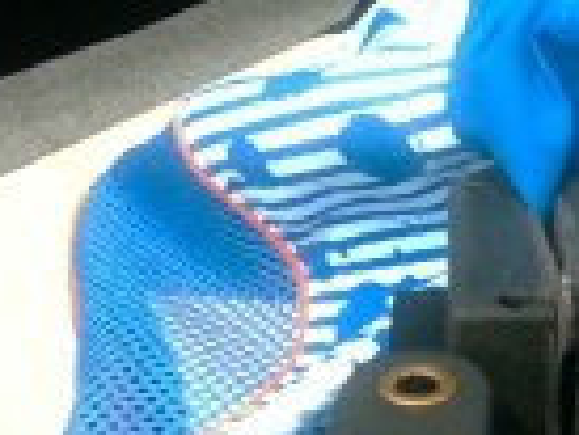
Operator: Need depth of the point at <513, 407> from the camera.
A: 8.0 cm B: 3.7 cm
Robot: A
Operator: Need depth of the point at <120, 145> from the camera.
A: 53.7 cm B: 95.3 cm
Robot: A
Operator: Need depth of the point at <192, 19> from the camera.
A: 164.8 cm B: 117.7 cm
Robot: A
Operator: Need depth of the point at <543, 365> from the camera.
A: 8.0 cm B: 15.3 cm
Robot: A
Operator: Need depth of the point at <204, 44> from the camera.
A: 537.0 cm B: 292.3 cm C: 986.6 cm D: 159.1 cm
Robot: D
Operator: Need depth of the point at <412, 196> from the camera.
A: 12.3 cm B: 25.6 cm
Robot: A
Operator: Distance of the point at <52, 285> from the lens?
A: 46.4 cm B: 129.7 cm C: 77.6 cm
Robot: A
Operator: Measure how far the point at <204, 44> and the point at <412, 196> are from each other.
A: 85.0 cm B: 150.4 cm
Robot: B
